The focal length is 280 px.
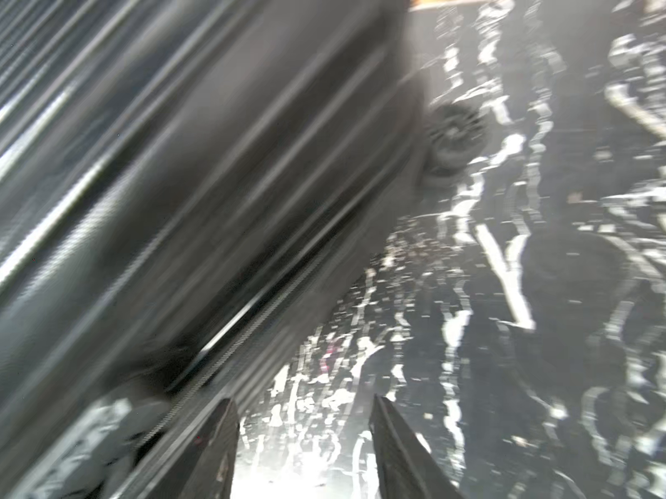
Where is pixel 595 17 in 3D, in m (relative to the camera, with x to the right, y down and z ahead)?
(0.253, -0.210, 0.300)

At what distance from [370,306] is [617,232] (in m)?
0.186

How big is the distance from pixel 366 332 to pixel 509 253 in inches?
4.99

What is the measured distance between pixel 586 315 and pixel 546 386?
55mm

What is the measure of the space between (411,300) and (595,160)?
183 millimetres

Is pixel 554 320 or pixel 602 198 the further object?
pixel 602 198

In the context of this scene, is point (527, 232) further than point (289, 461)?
Yes

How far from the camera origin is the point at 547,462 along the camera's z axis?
185 mm

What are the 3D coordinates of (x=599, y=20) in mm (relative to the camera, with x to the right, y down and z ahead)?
(254, -206, 298)

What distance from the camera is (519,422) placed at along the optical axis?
0.637 ft

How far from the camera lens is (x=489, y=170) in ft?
0.861

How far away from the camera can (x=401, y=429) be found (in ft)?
0.253

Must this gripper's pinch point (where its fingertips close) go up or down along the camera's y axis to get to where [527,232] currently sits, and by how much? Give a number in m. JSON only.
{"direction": "up", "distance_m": 0.064}

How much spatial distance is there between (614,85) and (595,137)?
5.5cm

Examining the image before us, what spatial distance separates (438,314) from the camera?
227mm

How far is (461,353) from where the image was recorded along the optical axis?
0.703ft

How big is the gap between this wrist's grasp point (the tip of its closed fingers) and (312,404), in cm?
13.9

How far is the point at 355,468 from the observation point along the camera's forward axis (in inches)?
7.82

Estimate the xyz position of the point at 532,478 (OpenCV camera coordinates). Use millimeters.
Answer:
(121, 131, 183)

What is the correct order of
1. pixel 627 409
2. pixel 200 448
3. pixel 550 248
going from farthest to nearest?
pixel 550 248 > pixel 627 409 > pixel 200 448

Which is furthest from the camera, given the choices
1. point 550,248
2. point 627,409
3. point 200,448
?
point 550,248

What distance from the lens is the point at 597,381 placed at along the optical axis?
19.6 cm

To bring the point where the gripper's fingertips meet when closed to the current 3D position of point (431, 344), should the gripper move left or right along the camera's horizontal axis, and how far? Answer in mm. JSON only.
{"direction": "right", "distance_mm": 82}

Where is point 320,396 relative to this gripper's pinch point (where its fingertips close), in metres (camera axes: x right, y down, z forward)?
(-0.002, 0.057, 0.126)

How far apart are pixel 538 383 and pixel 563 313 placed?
50 mm

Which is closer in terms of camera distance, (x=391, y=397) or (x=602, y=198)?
(x=391, y=397)

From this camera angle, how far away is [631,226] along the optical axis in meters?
0.226
